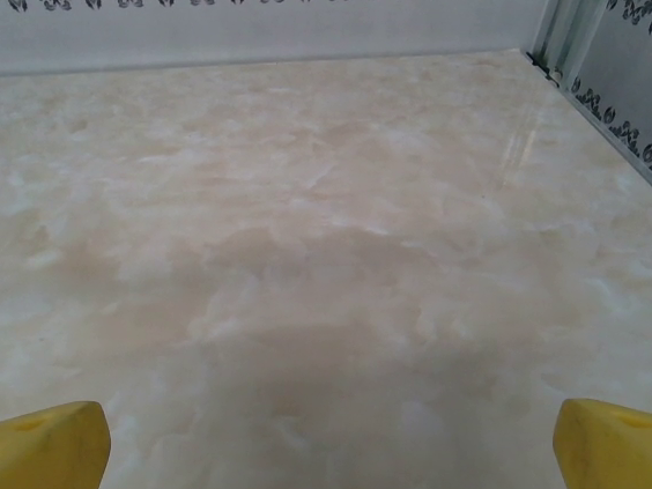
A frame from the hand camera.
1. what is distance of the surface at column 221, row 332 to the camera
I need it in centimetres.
Approximately 20.6 centimetres.
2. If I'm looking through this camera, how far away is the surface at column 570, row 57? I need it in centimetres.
Maybe 44.1 centimetres.
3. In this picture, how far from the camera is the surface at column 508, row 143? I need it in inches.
That's 12.4 inches.
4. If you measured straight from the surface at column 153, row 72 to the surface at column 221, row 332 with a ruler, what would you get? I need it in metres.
~0.272 metres
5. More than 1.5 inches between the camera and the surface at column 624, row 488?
Yes
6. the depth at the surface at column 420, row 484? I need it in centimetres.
16.2 centimetres or so.
